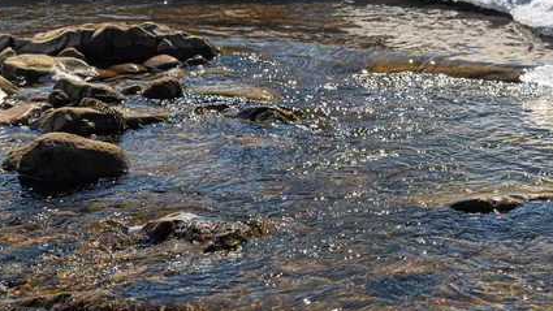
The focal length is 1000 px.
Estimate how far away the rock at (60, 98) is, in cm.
856.2
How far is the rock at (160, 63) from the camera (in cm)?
985.9
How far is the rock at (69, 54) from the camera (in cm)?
1000.0
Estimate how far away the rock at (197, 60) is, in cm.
997.7
